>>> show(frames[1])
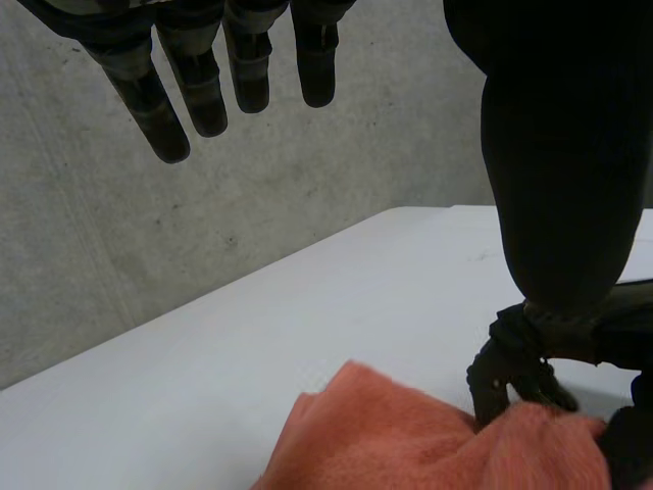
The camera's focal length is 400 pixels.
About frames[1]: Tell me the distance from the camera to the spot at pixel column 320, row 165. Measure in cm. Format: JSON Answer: {"value_cm": 86.8}
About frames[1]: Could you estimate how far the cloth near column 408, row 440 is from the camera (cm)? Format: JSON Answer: {"value_cm": 27.5}
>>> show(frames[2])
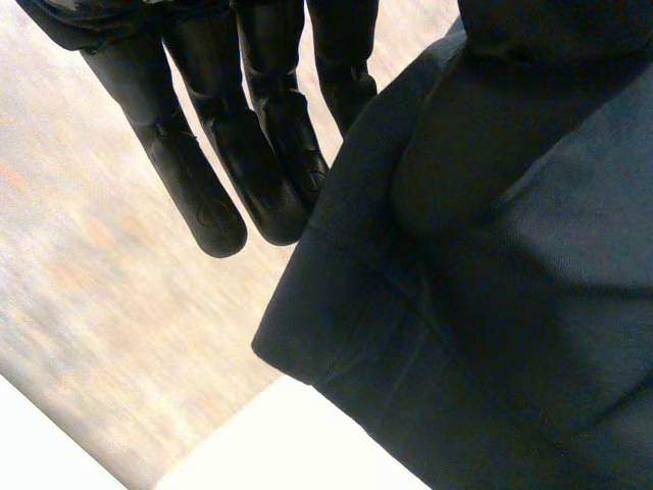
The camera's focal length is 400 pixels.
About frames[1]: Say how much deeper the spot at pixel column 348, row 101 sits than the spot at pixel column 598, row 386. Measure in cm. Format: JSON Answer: {"value_cm": 58.6}
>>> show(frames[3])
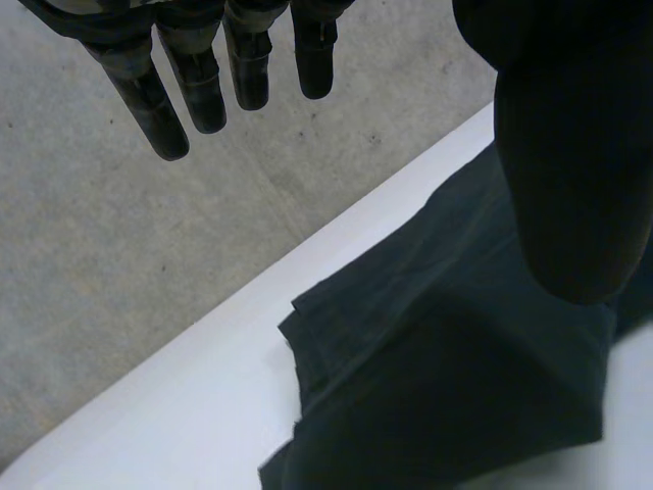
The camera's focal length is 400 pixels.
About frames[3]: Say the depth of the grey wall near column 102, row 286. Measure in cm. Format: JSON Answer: {"value_cm": 59.7}
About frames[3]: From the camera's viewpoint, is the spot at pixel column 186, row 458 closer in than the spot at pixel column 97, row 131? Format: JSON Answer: {"value": true}
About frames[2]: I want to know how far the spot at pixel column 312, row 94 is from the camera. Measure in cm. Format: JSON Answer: {"value_cm": 77.4}
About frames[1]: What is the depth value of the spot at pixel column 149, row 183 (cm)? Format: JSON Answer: {"value_cm": 65.8}
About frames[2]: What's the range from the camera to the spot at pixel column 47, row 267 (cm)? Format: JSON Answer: {"value_cm": 67.5}
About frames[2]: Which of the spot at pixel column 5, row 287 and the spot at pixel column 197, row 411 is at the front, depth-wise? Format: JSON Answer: {"value": "spot at pixel column 5, row 287"}
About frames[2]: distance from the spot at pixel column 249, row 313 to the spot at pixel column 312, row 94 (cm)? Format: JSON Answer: {"value_cm": 44.4}
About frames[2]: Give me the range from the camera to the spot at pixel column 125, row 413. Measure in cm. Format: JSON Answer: {"value_cm": 73.5}
